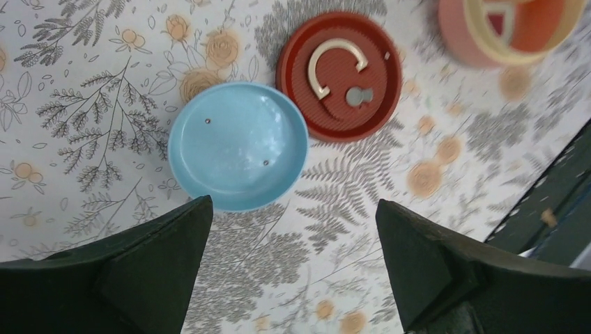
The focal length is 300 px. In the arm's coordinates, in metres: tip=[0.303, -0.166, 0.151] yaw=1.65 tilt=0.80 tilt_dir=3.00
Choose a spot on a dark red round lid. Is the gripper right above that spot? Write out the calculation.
Dark red round lid: pixel (339, 71)
Spot straight below the gripper: (263, 177)
Error right in the image ≈ 0.067 m
Error up in the image ≈ 0.095 m
Image right, in the arm's axes = (cos(yaw), sin(yaw)) = (cos(1.65), sin(1.65)) = (-0.079, 0.997)
Image up, in the arm's axes = (-sin(yaw), cos(yaw)) = (-0.997, -0.079)
Move = error right × image right + error up × image up = 0.067 × (-0.079, 0.997) + 0.095 × (-0.997, -0.079) = (-0.100, 0.059) m
New position = tip + move = (0.303, -0.166) + (-0.100, 0.059) = (0.203, -0.107) m
Distance to move = √((-0.100)² + 0.059²) = 0.116 m
Lined up (within 0.02 m)? 0.116 ≥ 0.02, so no
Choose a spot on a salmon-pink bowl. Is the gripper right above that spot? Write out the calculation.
Salmon-pink bowl: pixel (528, 24)
Spot straight below the gripper: (263, 177)
Error right in the image ≈ 0.259 m
Error up in the image ≈ 0.148 m
Image right, in the arm's axes = (cos(yaw), sin(yaw)) = (cos(1.65), sin(1.65)) = (-0.079, 0.997)
Image up, in the arm's axes = (-sin(yaw), cos(yaw)) = (-0.997, -0.079)
Move = error right × image right + error up × image up = 0.259 × (-0.079, 0.997) + 0.148 × (-0.997, -0.079) = (-0.168, 0.247) m
New position = tip + move = (0.303, -0.166) + (-0.168, 0.247) = (0.135, 0.081) m
Distance to move = √((-0.168)² + 0.247²) = 0.299 m
Lined up (within 0.02 m)? 0.299 ≥ 0.02, so no
